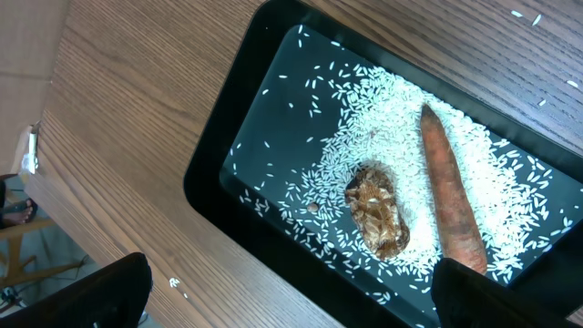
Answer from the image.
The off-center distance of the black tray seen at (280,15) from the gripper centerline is 9 mm left.
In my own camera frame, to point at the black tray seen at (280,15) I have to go up.
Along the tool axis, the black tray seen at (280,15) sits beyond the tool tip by 174 mm.
